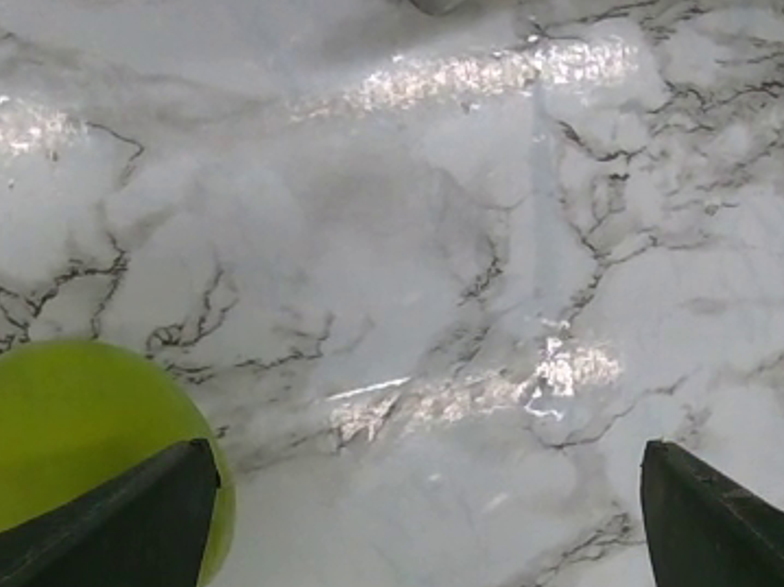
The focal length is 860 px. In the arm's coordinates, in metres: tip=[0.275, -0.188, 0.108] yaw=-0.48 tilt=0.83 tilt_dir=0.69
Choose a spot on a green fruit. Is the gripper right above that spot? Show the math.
Green fruit: pixel (49, 420)
Where the gripper would land: (301, 382)
Error right in the picture ≈ -0.061 m
Error up in the picture ≈ 0.004 m
Picture right, in the arm's axes = (cos(yaw), sin(yaw)) = (cos(-0.48), sin(-0.48)) = (0.887, -0.462)
Picture up, in the arm's axes = (-sin(yaw), cos(yaw)) = (0.462, 0.887)
Move = error right × picture right + error up × picture up = -0.061 × (0.887, -0.462) + 0.004 × (0.462, 0.887) = (-0.052, 0.032) m
Target = tip + move = (0.275, -0.188) + (-0.052, 0.032) = (0.223, -0.156) m
Distance to move = √((-0.052)² + 0.032²) = 0.061 m
Lined up (within 0.02 m)? 0.061 ≥ 0.02, so no
